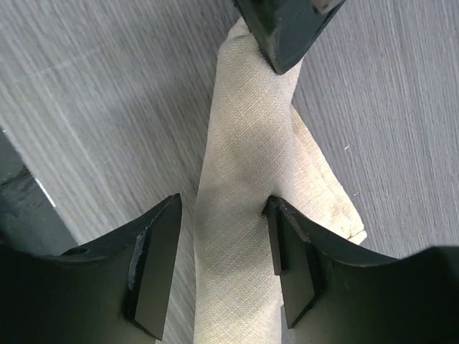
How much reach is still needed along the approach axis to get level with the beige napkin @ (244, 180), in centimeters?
0.7 cm.

